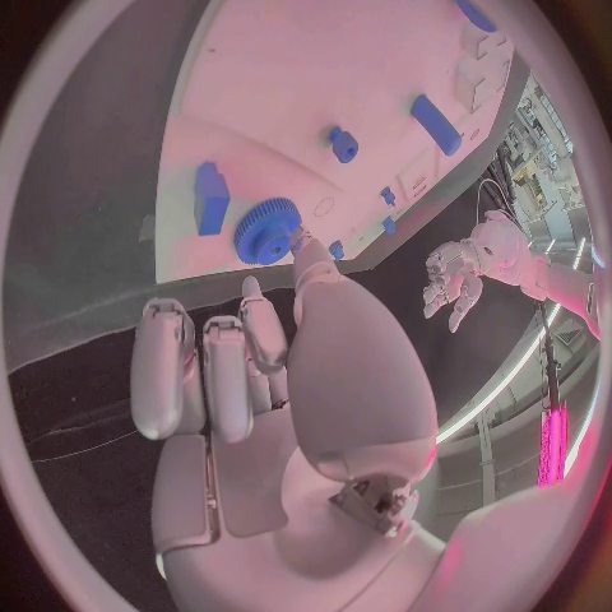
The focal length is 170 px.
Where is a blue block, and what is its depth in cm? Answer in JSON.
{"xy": [209, 198], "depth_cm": 6.3}
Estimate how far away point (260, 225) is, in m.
0.120
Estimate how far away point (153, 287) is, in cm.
12.0
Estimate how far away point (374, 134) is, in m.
0.090
